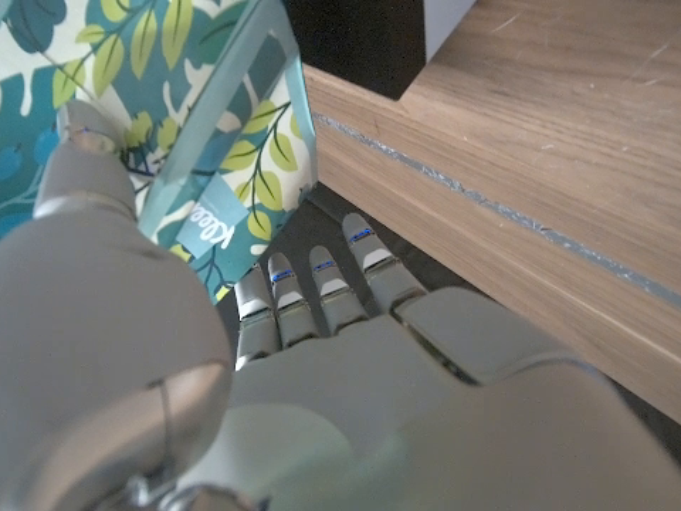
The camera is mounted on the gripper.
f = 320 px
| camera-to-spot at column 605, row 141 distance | 0.22 m |
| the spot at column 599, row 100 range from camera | 0.20 m |
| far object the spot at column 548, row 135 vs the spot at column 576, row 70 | the spot at column 548, row 135 |
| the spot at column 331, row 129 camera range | 0.50 m |
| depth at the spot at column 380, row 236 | 0.69 m |
